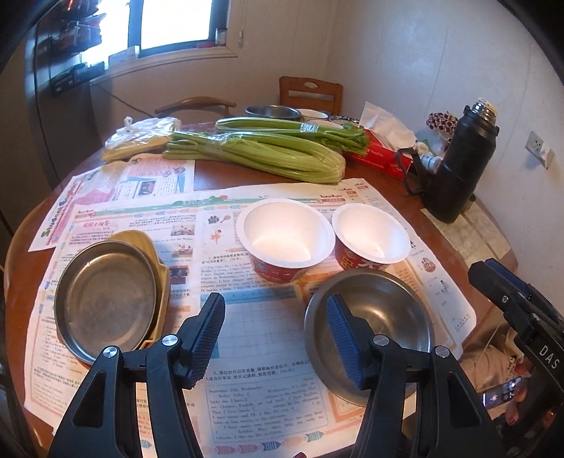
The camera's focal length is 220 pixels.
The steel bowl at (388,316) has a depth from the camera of 8.7 in.
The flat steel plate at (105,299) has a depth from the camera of 6.9 in.
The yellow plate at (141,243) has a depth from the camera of 8.0 in.
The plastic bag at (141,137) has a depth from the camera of 16.5 in.
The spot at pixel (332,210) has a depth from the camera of 14.0 in.
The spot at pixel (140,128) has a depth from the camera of 17.0 in.
